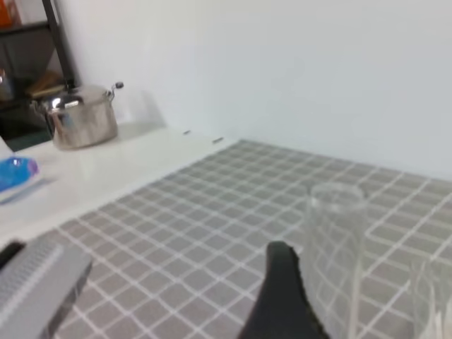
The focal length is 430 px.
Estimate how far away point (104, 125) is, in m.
1.237
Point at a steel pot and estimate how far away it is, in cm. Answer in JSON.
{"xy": [79, 114], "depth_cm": 118.5}
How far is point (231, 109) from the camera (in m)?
1.067
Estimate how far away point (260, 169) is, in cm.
88.7
